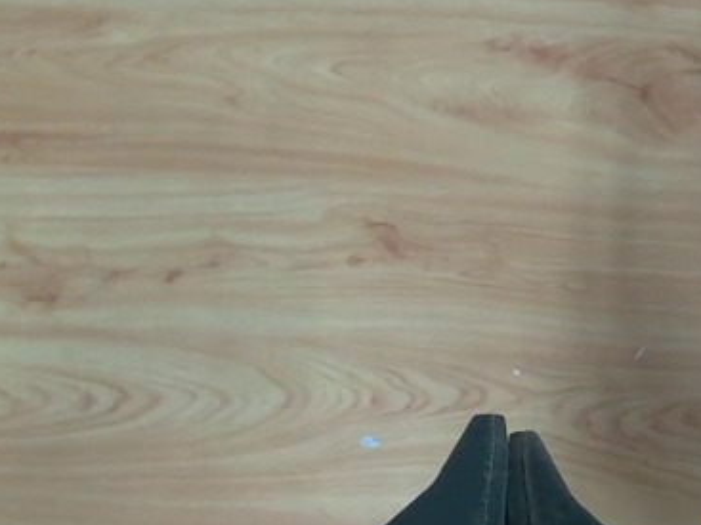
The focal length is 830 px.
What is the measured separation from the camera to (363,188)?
1.467ft

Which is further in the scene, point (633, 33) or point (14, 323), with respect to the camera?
point (14, 323)

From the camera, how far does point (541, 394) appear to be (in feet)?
1.339

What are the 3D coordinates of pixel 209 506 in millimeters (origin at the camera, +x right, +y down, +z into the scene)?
(-70, 124, 428)

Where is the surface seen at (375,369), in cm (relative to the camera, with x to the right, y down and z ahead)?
(1.4, 5.5, 42.7)

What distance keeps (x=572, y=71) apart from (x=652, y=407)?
0.184m

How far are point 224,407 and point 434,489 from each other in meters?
0.342

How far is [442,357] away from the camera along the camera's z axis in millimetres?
421

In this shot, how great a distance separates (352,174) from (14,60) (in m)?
0.196

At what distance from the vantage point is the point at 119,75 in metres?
0.484

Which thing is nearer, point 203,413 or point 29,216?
point 203,413

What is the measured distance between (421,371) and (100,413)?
166mm

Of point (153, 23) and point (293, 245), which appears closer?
point (293, 245)

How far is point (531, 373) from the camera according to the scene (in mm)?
411

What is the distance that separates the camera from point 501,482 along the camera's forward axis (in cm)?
10.8

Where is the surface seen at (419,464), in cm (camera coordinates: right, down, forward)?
(3.5, 10.2, 41.3)

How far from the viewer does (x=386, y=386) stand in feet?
1.390

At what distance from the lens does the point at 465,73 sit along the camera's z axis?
44.9 cm

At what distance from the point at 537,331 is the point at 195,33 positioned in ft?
0.806

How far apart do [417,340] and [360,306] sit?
0.035 meters

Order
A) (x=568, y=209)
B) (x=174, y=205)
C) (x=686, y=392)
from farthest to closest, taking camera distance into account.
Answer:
(x=174, y=205) > (x=568, y=209) > (x=686, y=392)

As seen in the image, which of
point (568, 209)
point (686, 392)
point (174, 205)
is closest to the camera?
point (686, 392)

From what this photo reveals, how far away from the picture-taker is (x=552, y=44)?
17.47 inches
